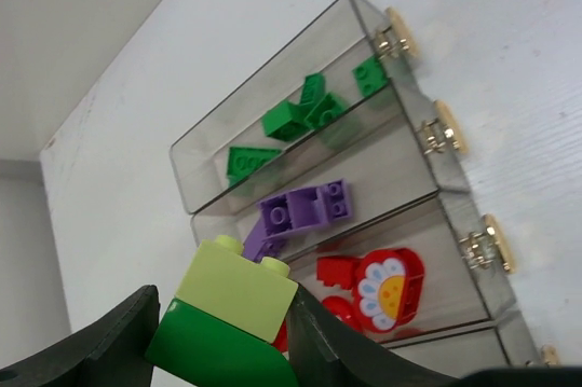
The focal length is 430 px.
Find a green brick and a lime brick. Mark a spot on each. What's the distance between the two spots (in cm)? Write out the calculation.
Green brick: at (232, 364), depth: about 11.6 cm
Lime brick: at (244, 293), depth: about 12.4 cm
Difference in the image plane: about 1.9 cm
Depth difference = 12.4 - 11.6 = 0.8 cm
Distance = sqrt(difference in the image plane^2 + depth difference^2) = sqrt(1.9^2 + 0.8^2) = 2.1 cm
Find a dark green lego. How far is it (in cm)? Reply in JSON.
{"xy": [369, 73], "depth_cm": 33.2}
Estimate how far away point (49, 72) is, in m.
0.59
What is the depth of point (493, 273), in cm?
25.9
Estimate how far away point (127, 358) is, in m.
0.10
